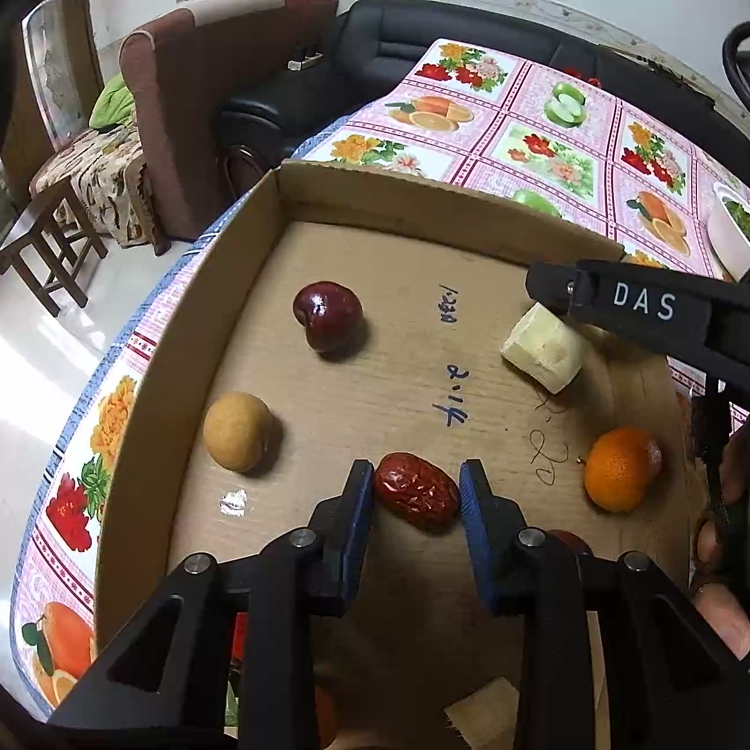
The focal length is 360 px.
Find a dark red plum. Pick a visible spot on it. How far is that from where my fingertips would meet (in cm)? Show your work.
Where the fingertips would meet: pixel (415, 471), depth: about 13.1 cm
Dark red plum: pixel (329, 316), depth: about 13.4 cm
Forward = object depth - fingertip depth = 13.4 - 13.1 = 0.3 cm
Right of the fingertips: about -3.4 cm
Down from the fingertips: about -5.9 cm
Distance = sqrt(forward^2 + right^2 + down^2) = sqrt(0.3^2 + (-3.4)^2 + (-5.9)^2) = 6.8 cm
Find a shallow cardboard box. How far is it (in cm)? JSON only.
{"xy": [342, 191], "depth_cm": 16.7}
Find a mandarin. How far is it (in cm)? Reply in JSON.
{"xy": [620, 469], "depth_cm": 11.8}
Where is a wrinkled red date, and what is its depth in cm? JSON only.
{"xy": [415, 499], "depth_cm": 11.3}
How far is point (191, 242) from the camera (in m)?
1.16
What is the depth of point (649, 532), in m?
0.12
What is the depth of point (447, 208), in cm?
17.2
